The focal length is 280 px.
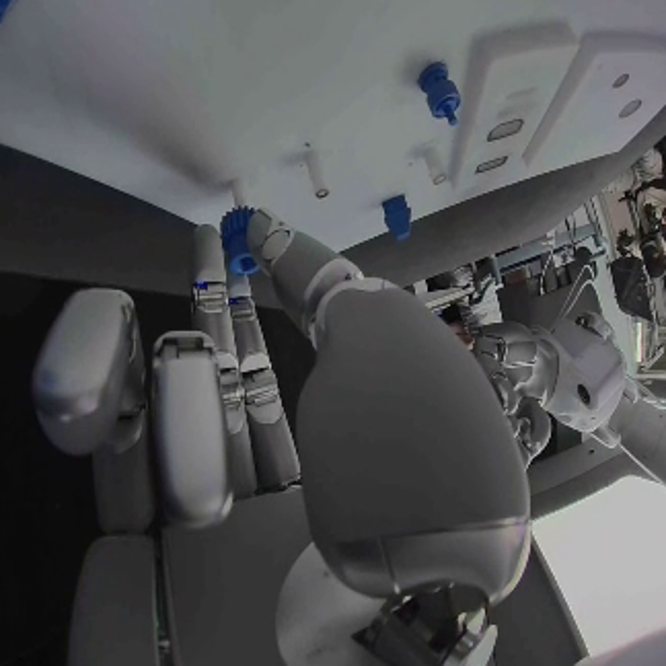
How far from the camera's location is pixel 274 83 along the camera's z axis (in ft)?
0.269

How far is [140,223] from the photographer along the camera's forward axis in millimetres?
132

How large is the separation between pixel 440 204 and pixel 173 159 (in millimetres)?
219

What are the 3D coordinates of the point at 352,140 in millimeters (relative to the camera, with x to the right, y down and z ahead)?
(11, -77, 126)

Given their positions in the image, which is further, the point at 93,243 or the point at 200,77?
the point at 93,243

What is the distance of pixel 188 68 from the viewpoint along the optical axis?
0.063m

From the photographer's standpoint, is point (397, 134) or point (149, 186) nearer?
point (149, 186)

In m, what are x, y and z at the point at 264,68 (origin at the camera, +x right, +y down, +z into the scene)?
(-0.021, -0.072, 0.075)

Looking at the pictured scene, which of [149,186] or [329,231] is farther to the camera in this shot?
[329,231]

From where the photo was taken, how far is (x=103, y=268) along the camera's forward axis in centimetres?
15.1

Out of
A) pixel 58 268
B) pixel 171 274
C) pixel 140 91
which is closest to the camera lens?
pixel 140 91

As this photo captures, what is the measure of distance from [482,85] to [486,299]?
152.4 cm

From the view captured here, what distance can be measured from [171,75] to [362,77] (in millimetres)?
70

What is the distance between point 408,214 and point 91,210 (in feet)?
0.666

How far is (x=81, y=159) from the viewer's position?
2.70 inches

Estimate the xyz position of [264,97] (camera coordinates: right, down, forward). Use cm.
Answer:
(-2.4, -7.0, 8.6)

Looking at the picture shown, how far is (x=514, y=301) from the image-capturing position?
127.7 centimetres

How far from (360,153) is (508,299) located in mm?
1471

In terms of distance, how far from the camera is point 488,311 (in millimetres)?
1574

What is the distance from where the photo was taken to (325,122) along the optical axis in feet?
0.357

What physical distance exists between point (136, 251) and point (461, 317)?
6.498 feet

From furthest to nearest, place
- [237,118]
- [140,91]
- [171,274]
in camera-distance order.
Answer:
[171,274]
[237,118]
[140,91]

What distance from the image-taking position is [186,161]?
0.324 feet
